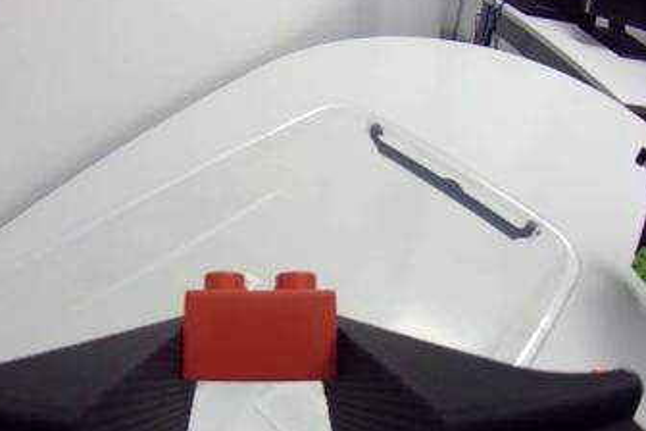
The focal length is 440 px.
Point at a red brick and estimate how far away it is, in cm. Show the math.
Position in the image: (260, 322)
Opposite edges: (183, 327), (337, 327)
Apparent size = 337 − 183 = 154 px
Real size ≈ 3.3 cm
Depth = focal length × real size ÷ apparent size = 440 × 3.3 ÷ 154 = 9.4 cm
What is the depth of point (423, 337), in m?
0.344
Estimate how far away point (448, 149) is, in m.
0.536
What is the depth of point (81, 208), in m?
0.462
